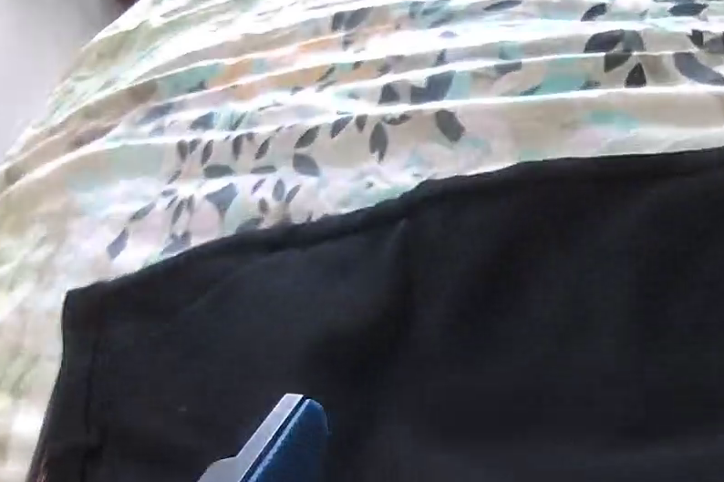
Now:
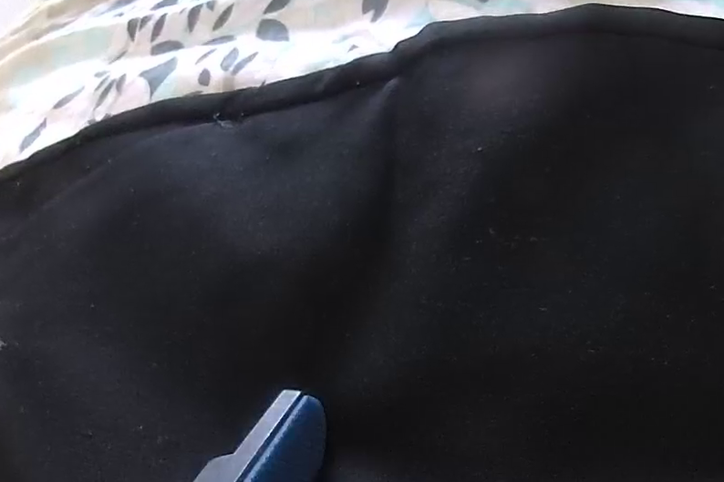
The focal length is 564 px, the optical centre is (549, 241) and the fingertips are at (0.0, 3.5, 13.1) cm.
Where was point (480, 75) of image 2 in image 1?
[461, 216]
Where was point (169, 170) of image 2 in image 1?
[263, 285]
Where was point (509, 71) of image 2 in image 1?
[480, 212]
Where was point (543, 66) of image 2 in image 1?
[497, 211]
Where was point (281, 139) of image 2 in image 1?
[336, 261]
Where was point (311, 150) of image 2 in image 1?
[357, 269]
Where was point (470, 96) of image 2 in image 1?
[457, 231]
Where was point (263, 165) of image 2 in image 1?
[328, 280]
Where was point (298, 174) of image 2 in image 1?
[352, 287]
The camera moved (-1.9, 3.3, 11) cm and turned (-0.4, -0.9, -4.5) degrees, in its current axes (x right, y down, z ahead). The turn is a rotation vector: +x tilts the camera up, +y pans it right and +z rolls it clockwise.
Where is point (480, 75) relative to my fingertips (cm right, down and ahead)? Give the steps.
In image 1: (461, 216)
Lens distortion: small
Without the rotation = (461, 216) rotated by (0.4, 0.9, 4.5) degrees = (472, 206)
Disparity in y = 206 - 75 = 131 px
Pixels from centre = 206 - 241 = -35 px
Depth = (focal length * move down - pixels from centre * move ahead) / disparity = (564 * 3.3 - (-35) * 11) / 131 = (1861.2 - (-385)) / 131 = 2246.2 / 131 = 17.1 cm
Right of the camera: about -2.2 cm
Down from the camera: about -5.2 cm
Offset = (right, down, depth) - fingertips = (-2.2, -5.2, 17.1) - (0.0, 3.5, 13.1) = (-2.2, -8.7, 4.0) cm
If I closed now, would that point be between the fingertips? no
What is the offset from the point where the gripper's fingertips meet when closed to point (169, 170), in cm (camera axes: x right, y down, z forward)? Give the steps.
In image 1: (263, 285)
Lens distortion: too large to triangulate
Estimated depth: about 14.0 cm
Right of the camera: about -11.4 cm
Down from the camera: about -2.1 cm
Offset = (right, down, depth) - fingertips = (-11.4, -2.1, 14.0) - (0.0, 3.5, 13.1) = (-11.4, -5.6, 0.9) cm
If I closed now, would that point be between the fingertips? no
